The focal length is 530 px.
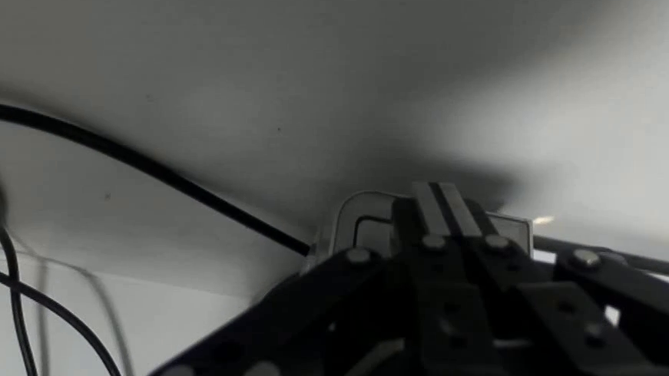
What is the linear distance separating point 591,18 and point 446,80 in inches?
1.77

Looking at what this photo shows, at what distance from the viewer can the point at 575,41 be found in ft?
0.465

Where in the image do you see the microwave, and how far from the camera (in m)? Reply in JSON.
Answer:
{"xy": [372, 232], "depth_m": 0.200}

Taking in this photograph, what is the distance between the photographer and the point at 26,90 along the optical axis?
0.670ft

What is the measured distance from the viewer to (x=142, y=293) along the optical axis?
1.565 feet

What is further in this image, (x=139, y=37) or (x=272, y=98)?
(x=272, y=98)

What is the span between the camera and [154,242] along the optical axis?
0.365 metres

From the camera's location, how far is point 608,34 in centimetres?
13.8

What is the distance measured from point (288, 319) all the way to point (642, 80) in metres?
0.125

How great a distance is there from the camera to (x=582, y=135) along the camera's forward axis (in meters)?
0.181

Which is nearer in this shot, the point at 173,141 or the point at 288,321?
the point at 288,321

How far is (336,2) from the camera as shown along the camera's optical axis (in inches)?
5.53

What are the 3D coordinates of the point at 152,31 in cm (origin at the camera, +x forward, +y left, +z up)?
(16.2, 5.7, 4.9)

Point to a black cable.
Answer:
(77,135)

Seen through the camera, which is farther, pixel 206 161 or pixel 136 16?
pixel 206 161

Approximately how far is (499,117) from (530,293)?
88 mm

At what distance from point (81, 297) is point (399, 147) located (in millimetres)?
379

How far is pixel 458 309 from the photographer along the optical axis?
97 millimetres

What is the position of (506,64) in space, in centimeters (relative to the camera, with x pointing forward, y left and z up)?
(15.4, -5.1, 3.7)
